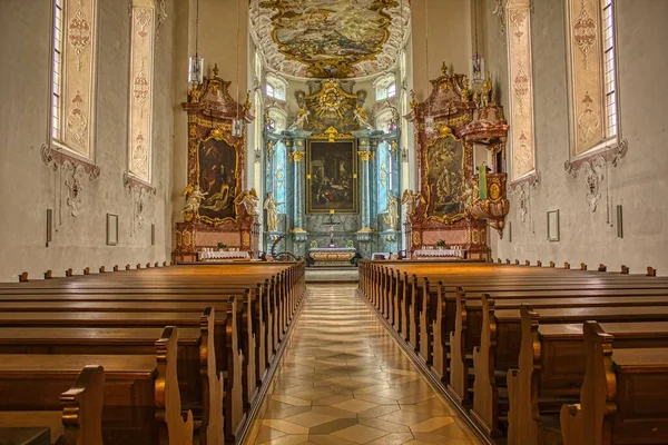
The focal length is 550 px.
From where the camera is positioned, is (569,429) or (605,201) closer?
(569,429)

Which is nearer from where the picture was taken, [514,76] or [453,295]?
[453,295]

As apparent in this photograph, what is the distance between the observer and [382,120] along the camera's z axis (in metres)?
24.4

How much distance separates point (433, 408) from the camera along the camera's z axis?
4000 mm

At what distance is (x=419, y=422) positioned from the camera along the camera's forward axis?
3713 millimetres

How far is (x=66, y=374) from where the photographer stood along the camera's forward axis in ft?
6.03

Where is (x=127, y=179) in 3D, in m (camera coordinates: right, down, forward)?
(-4.26, -0.88, 11.28)

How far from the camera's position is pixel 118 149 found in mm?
10852

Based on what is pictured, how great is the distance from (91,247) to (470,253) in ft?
32.2

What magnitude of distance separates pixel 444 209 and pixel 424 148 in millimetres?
2016

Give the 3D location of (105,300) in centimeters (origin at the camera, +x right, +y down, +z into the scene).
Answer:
(-171, 59, 408)

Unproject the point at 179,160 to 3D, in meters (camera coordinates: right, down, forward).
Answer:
(-4.41, -1.77, 15.62)

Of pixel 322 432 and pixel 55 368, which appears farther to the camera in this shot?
pixel 322 432

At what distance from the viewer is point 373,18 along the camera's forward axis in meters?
19.8

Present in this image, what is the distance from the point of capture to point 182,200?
15.4 metres

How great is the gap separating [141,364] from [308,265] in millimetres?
20978

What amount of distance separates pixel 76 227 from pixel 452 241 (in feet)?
34.1

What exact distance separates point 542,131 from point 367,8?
10.2 metres

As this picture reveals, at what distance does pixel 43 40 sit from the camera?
7711 mm

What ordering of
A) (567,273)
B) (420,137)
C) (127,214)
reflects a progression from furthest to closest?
(420,137), (127,214), (567,273)

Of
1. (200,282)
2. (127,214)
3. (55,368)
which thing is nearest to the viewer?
(55,368)

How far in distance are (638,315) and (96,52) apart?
9563 mm

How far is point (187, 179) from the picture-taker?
15.6 m
